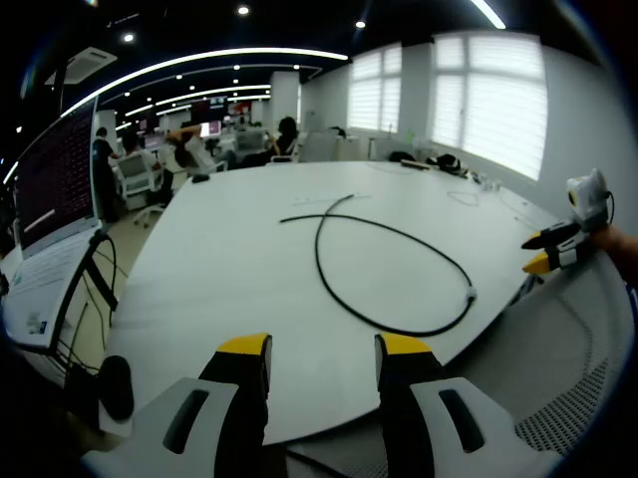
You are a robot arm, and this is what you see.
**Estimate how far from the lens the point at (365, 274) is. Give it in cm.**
Somewhere near 37.7 cm.

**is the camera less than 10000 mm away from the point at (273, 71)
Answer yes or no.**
yes

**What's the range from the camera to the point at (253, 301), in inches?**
Maybe 12.3 in.

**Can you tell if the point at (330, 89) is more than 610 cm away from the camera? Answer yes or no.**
no

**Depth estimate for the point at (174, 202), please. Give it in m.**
Looks like 0.662 m.

